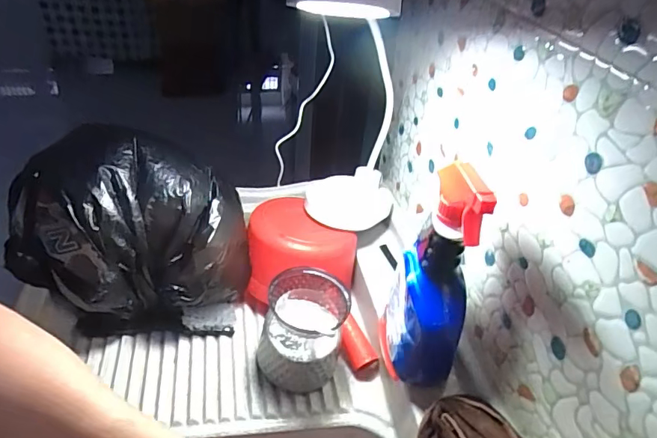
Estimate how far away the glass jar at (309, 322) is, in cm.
60.7
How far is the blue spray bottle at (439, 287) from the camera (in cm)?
49.9
